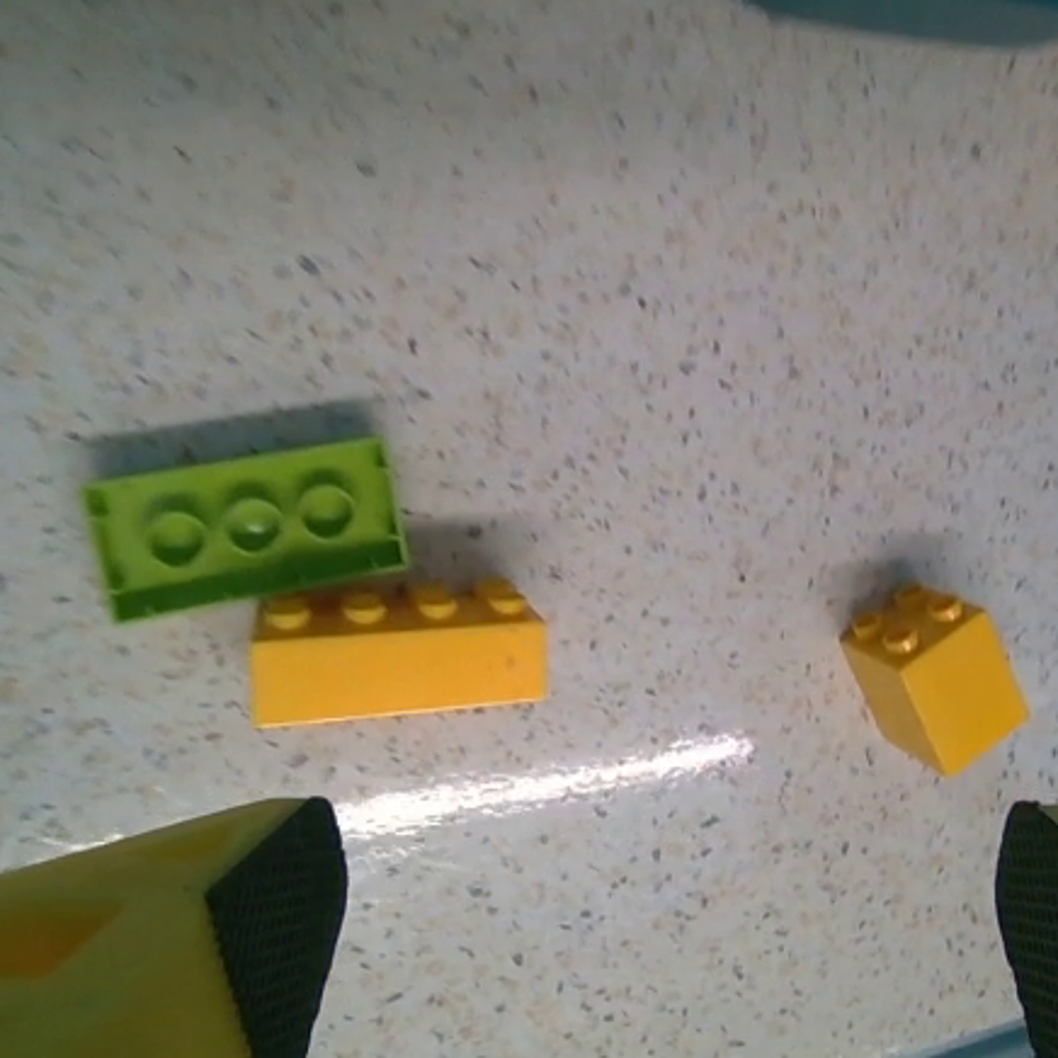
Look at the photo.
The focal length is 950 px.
Suppose a hand passes sideways just in front of the lens, blocking the small yellow-orange brick located at (x=933, y=678) earlier than the green flat brick located at (x=246, y=522). From which side, right or left, did it enter?
Answer:
Right
To get the small yellow-orange brick located at (x=933, y=678) sliding away from the long yellow-orange brick located at (x=396, y=653), which side of it do I hit, right or left, camera view?
Answer:
Left
